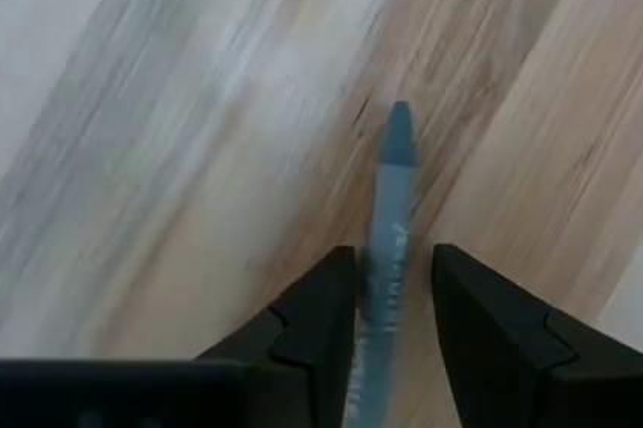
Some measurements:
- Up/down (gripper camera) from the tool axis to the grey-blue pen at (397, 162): up
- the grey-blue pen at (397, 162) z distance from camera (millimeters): 105
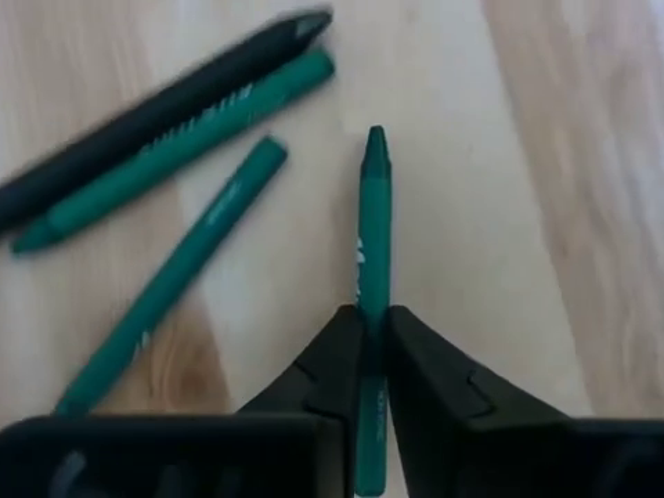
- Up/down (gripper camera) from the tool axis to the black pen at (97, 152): up
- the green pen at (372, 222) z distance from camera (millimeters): 97
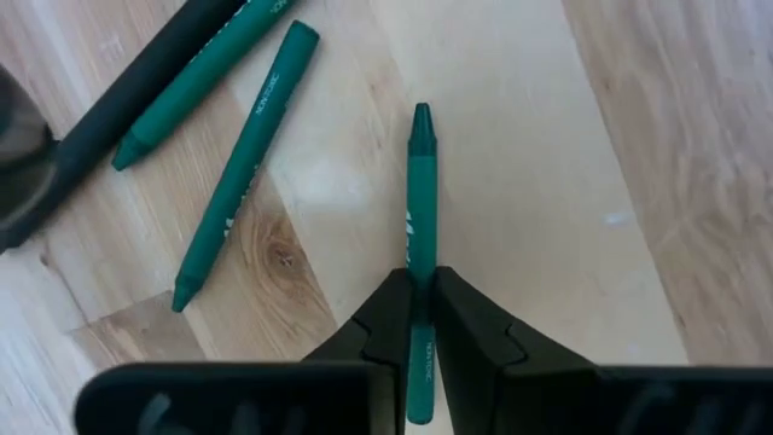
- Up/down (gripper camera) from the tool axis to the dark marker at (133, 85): up
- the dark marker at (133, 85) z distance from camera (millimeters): 93
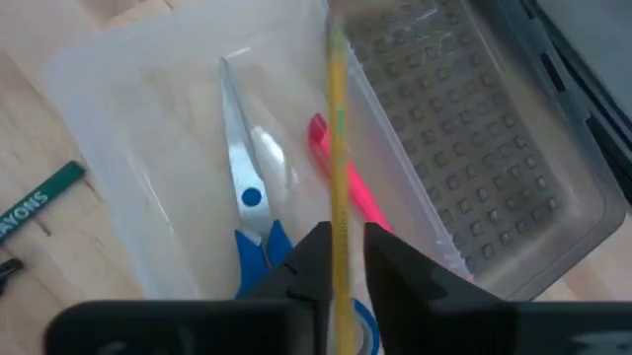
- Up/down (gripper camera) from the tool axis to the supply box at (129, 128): up
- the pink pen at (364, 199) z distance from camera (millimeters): 178
